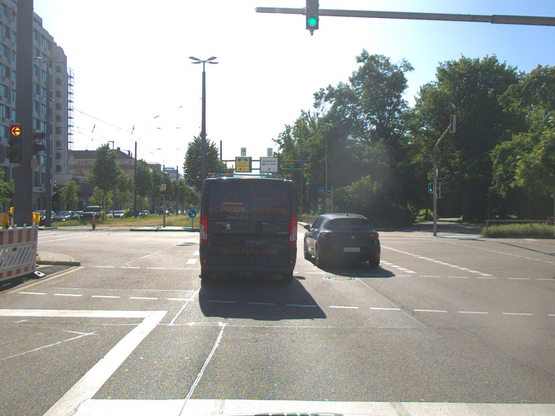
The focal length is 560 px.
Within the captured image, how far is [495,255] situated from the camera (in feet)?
63.4

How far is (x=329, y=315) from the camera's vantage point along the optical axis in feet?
28.0

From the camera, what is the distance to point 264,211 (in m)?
11.3

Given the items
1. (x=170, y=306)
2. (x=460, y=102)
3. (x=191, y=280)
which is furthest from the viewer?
(x=460, y=102)

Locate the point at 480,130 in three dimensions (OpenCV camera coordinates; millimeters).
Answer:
(21142, -7738, 58722)

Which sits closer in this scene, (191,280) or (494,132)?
(191,280)

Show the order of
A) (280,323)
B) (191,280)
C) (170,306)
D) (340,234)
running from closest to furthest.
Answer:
1. (280,323)
2. (170,306)
3. (191,280)
4. (340,234)

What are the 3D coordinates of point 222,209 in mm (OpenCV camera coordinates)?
(-1111, 35, 11205)

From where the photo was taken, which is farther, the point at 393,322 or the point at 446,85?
the point at 446,85

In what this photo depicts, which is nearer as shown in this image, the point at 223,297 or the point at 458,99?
the point at 223,297

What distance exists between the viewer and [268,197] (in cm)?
1131

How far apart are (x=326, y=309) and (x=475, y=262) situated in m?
9.54

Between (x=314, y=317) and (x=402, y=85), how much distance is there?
179 ft

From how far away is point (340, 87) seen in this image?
6753 cm

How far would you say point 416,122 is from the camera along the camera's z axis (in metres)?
64.1

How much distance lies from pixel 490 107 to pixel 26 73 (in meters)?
57.0

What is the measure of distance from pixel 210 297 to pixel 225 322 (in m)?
2.14

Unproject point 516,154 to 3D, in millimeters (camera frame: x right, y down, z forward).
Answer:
(17165, -3667, 40511)

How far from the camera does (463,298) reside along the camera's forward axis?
1039 cm

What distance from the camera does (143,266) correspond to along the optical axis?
15.0 metres

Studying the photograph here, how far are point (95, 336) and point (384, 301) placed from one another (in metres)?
5.11

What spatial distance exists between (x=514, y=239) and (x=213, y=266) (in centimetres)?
2127

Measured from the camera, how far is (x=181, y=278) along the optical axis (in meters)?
12.5
